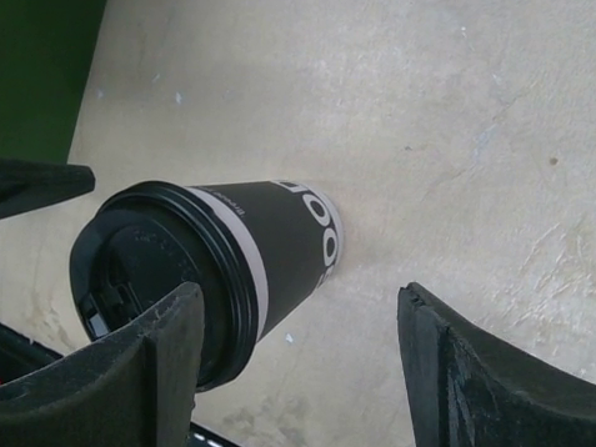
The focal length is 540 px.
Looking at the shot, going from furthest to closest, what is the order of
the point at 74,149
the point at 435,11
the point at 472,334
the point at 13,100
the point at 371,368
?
the point at 74,149 → the point at 13,100 → the point at 371,368 → the point at 435,11 → the point at 472,334

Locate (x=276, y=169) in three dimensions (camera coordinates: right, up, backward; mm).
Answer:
(-12, 31, -316)

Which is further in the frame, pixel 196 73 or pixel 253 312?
pixel 196 73

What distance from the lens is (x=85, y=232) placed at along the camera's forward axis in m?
0.22

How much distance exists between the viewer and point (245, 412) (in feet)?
1.21

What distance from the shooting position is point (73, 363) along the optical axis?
0.09 m

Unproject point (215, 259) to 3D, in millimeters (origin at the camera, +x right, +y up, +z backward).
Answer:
(-30, -13, -199)

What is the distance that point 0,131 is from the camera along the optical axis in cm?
34.6

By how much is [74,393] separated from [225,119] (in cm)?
26.9

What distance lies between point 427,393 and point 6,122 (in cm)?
33.2

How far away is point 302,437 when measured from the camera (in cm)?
34.6

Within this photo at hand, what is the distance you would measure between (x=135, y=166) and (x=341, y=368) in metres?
0.19

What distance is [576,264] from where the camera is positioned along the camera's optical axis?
244 millimetres

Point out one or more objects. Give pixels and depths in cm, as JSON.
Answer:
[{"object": "coffee cup", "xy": [266, 260], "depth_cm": 21.6}]

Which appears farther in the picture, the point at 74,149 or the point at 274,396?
the point at 74,149

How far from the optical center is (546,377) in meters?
0.08

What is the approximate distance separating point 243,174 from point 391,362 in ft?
0.46

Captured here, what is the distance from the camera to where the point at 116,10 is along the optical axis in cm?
35.5
